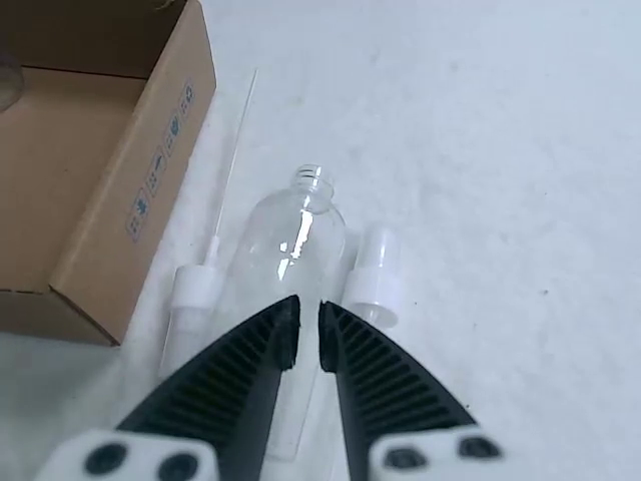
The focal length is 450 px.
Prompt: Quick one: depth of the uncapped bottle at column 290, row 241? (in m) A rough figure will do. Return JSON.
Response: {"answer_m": 0.22}

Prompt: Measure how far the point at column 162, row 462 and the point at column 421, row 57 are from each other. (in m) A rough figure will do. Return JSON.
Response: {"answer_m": 0.29}

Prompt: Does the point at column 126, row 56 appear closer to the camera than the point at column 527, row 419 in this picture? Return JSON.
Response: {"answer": false}

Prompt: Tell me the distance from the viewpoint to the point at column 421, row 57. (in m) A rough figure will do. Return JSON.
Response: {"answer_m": 0.30}

